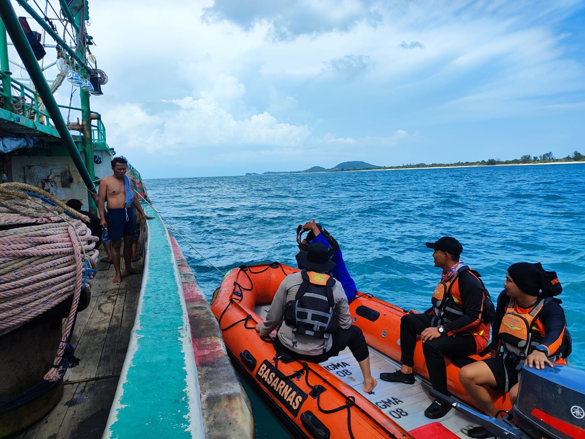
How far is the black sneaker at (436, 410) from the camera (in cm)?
296.5
